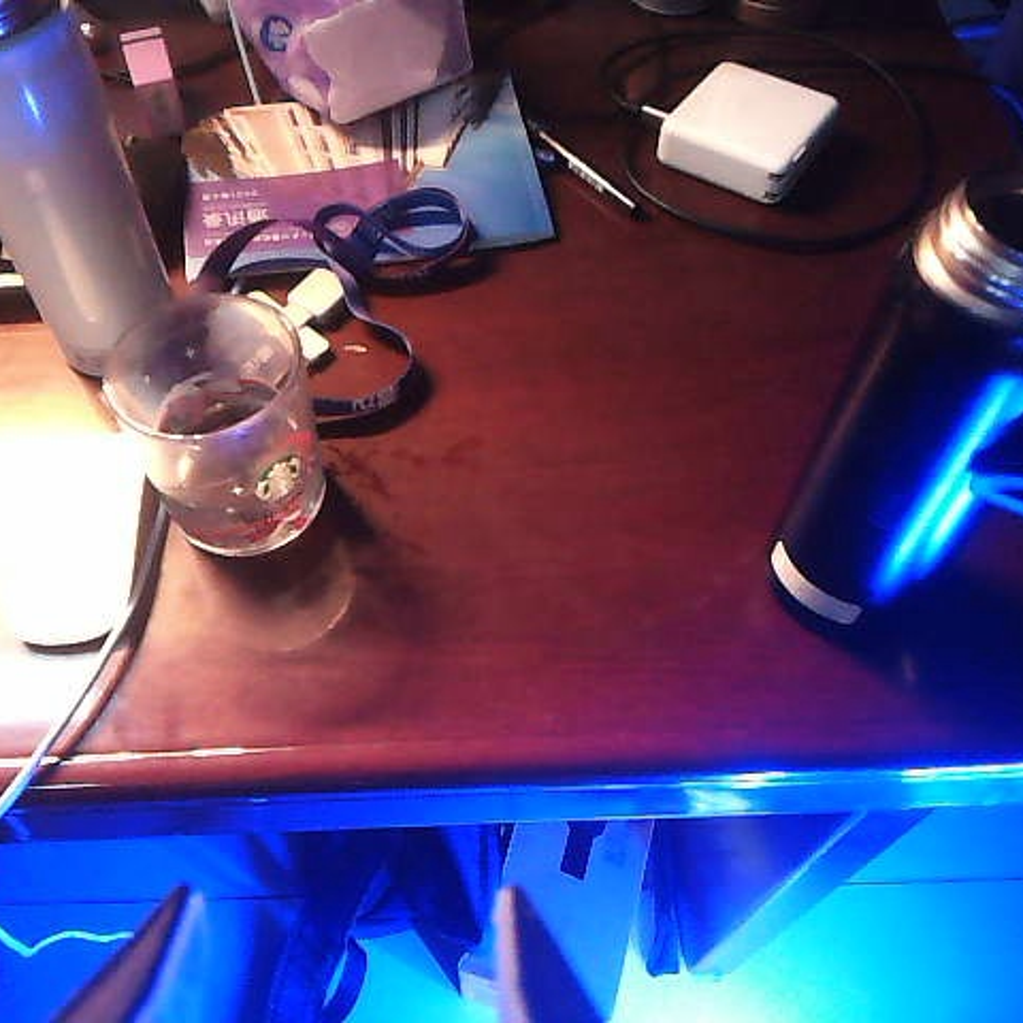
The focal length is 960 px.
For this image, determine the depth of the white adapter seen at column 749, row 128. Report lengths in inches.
22.1
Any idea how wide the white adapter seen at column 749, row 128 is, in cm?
8.2
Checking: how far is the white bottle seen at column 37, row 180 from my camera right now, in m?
0.408
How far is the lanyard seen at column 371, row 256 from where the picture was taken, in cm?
54.2
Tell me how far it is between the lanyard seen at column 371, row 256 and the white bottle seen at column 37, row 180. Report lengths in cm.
18.7
